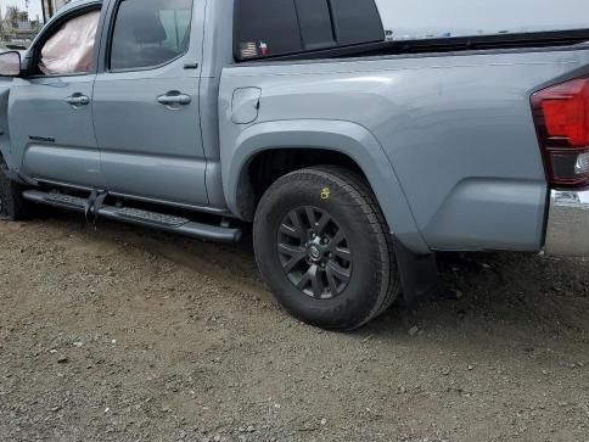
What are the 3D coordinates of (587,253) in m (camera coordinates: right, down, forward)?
(1.20, 0.13, 2.63)

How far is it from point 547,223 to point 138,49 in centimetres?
278

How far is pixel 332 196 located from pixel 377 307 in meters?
0.60

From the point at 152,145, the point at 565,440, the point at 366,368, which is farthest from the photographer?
the point at 152,145

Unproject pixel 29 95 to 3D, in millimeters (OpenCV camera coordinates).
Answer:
(-2040, -967, 4920)

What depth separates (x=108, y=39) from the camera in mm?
4284

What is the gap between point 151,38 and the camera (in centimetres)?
404

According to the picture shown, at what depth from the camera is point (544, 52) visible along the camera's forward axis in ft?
8.12

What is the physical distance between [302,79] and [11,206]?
356 cm

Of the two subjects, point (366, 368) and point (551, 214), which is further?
point (366, 368)

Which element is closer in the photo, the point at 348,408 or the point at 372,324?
the point at 348,408

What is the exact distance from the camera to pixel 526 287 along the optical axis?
3.93 m

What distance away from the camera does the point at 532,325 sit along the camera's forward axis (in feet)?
11.4

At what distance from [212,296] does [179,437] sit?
4.73 ft

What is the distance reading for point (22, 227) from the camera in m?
5.57

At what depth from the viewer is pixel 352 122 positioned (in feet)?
9.84

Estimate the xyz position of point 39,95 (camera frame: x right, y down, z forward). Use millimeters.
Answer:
(-1931, -950, 4834)

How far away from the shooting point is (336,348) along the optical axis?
10.9 ft

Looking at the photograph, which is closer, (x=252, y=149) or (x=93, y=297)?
(x=252, y=149)

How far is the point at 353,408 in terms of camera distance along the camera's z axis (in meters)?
2.84

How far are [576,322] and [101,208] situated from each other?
3163mm

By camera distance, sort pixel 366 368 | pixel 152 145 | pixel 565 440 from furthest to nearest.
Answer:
pixel 152 145 > pixel 366 368 > pixel 565 440

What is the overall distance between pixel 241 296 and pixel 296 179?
102 centimetres
